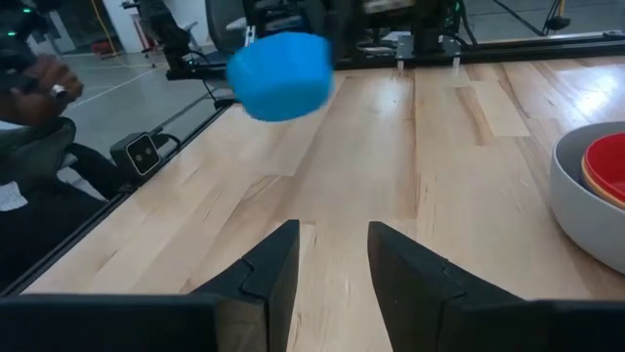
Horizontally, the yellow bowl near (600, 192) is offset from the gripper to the right.
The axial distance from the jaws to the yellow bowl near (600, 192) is 9.4 centimeters.
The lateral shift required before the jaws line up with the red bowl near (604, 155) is 22.6 centimeters right.
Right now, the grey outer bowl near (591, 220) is 20.8 centimeters from the gripper tips.
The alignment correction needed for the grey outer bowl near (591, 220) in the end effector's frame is 18.0 centimeters right and 4.6 centimeters down.
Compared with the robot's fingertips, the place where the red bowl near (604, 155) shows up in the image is higher.
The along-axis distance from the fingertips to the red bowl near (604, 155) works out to 14.6 centimeters.
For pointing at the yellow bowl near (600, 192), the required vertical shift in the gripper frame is down.
